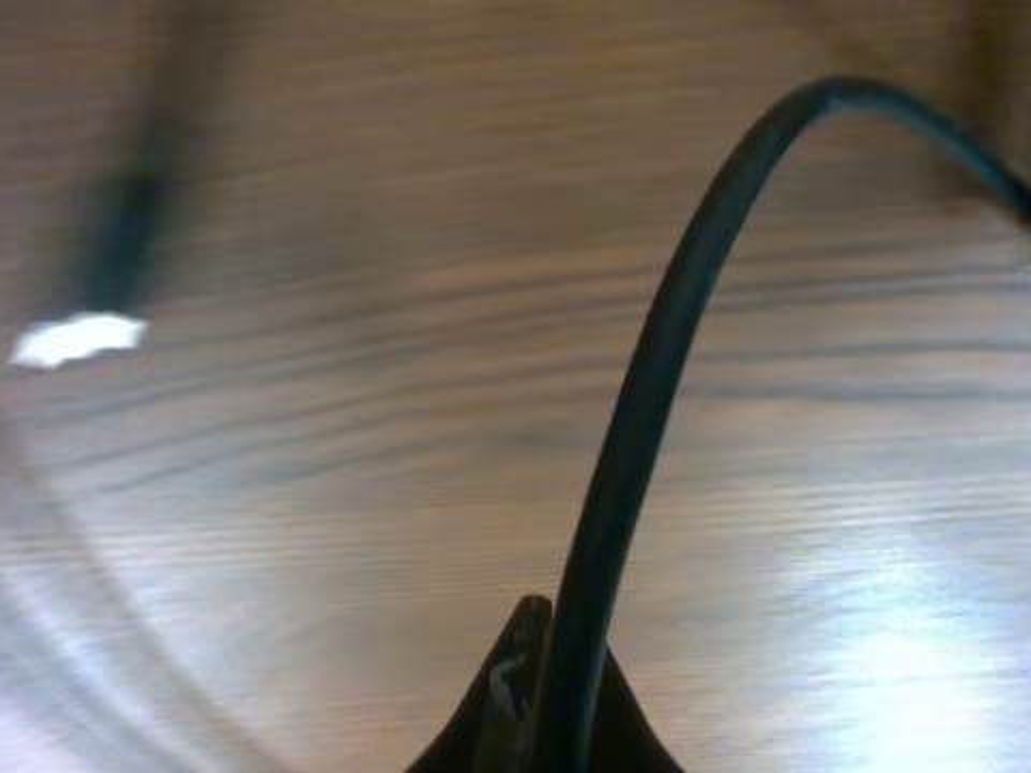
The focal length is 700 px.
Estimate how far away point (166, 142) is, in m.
0.111
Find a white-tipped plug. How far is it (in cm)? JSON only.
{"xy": [86, 333], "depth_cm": 12.2}
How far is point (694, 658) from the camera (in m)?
0.152
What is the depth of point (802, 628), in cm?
15.1
